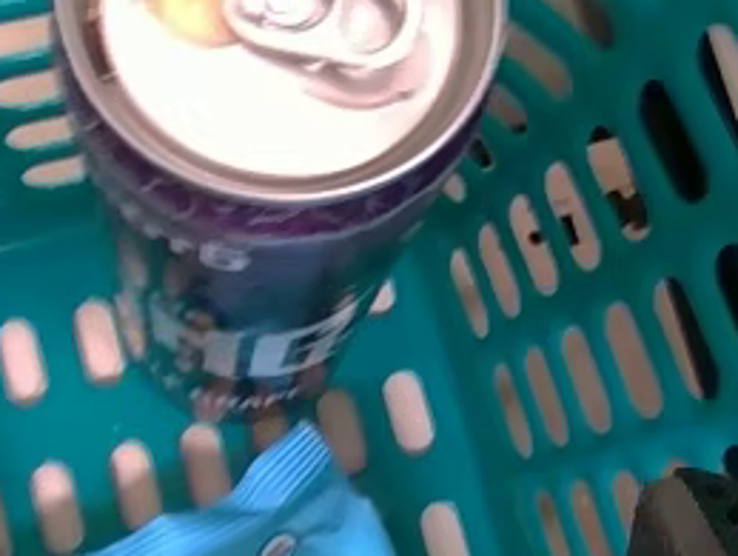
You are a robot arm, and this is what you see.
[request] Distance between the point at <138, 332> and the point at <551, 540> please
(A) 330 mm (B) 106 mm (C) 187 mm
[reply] B
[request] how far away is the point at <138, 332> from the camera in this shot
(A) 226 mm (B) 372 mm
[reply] A
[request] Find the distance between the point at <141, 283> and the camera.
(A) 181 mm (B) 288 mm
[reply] A
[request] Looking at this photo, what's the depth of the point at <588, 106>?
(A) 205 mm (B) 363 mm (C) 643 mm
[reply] A
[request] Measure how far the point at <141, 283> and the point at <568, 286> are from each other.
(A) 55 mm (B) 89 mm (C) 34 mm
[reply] B
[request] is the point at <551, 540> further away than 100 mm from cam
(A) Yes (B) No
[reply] A
